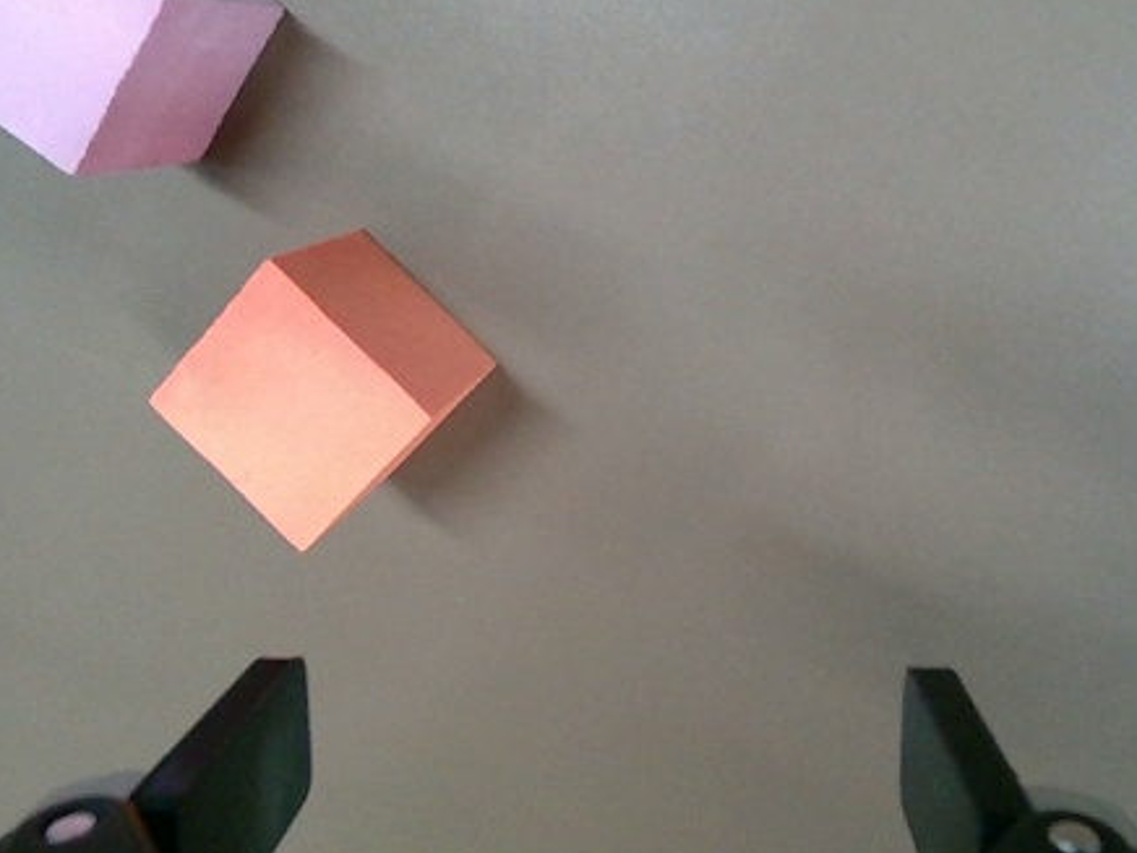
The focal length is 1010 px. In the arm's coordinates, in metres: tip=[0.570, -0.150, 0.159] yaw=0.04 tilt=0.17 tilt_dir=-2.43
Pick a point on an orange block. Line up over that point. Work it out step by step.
Orange block: pixel (316, 392)
Where the gripper would land: (708, 432)
Error right in the image ~ -0.101 m
Error up in the image ~ 0.026 m
Image right, in the arm's axes = (cos(yaw), sin(yaw)) = (cos(0.04), sin(0.04)) = (0.999, 0.040)
Image up, in the arm's axes = (-sin(yaw), cos(yaw)) = (-0.040, 0.999)
Move = error right * image right + error up * image up = -0.101 * (0.999, 0.040) + 0.026 * (-0.040, 0.999) = (-0.102, 0.022) m
New position = tip + move = (0.570, -0.150) + (-0.102, 0.022) = (0.468, -0.128) m
Length of the move = sqrt((-0.102)**2 + 0.022**2) = 0.104 m
Lined up before the move (within 0.02 m)? 0.104 >= 0.02, so no
